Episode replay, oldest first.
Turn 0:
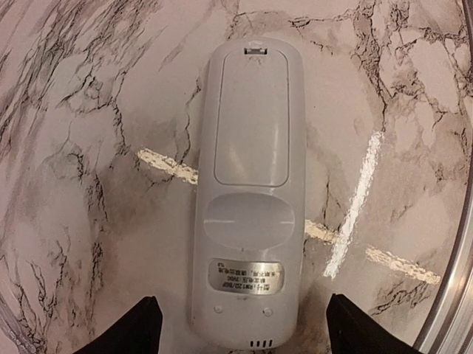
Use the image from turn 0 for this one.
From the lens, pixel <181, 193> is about 11 cm away.
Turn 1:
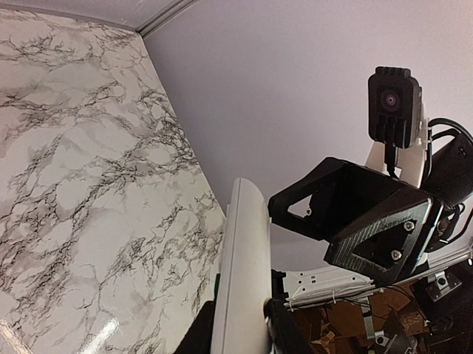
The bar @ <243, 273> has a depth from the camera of 9 cm.
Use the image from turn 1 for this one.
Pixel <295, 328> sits 7 cm from the camera.
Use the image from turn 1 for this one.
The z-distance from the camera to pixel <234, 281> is 8 cm.
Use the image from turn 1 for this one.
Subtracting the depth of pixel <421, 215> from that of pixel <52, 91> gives 19 cm.
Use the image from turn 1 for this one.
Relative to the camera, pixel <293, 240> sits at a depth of 74 cm.
